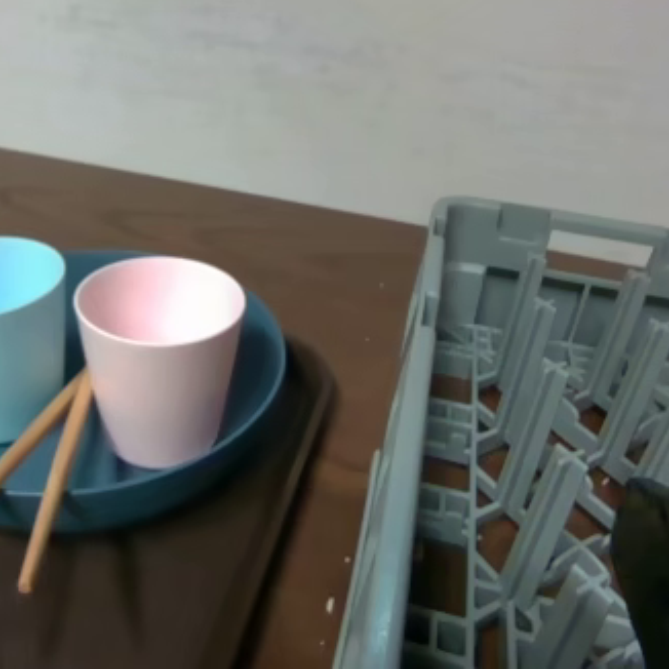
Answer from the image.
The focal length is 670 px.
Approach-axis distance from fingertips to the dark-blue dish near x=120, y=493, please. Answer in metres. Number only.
0.137
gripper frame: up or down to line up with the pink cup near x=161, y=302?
down
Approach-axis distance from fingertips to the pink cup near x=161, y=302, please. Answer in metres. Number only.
0.225
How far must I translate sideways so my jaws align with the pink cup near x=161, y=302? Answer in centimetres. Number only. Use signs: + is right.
-5.7
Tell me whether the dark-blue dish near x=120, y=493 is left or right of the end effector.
left
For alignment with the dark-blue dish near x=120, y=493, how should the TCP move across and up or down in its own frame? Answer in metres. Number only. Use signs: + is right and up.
-0.063, -0.110
